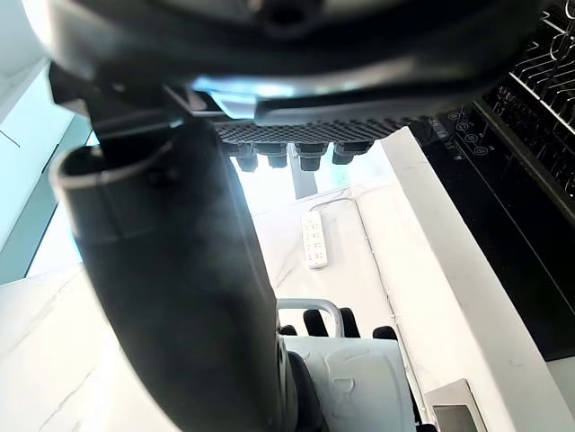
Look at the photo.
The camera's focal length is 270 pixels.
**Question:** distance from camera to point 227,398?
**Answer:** 0.067 meters

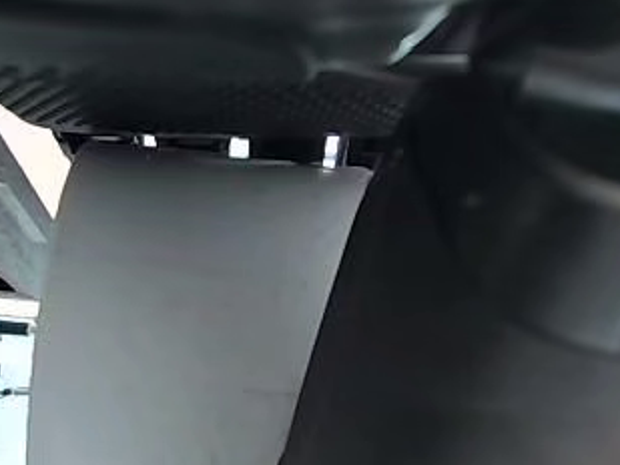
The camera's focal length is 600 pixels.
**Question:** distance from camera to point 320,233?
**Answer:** 0.083 meters

